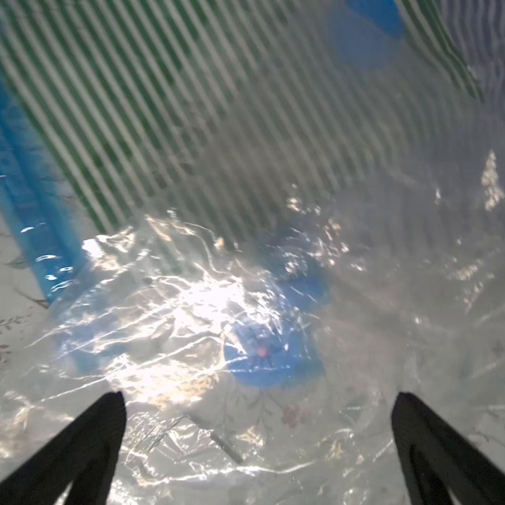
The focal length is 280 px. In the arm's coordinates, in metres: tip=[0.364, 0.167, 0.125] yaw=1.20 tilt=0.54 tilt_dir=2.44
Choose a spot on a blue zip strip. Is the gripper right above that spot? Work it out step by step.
Blue zip strip: at (18, 165)
Going straight down, the gripper lands at: (235, 331)
Error right in the picture ≈ -0.140 m
Error up in the picture ≈ 0.103 m
Picture right, in the arm's axes = (cos(yaw), sin(yaw)) = (cos(1.20), sin(1.20)) = (0.362, 0.932)
Picture up, in the arm's axes = (-sin(yaw), cos(yaw)) = (-0.932, 0.362)
Move = error right × picture right + error up × picture up = -0.140 × (0.362, 0.932) + 0.103 × (-0.932, 0.362) = (-0.147, -0.093) m
New position = tip + move = (0.364, 0.167) + (-0.147, -0.093) = (0.217, 0.074) m
Length of the move = √((-0.147)² + (-0.093)²) = 0.174 m
Lined up (within 0.02 m)? 0.174 ≥ 0.02, so no
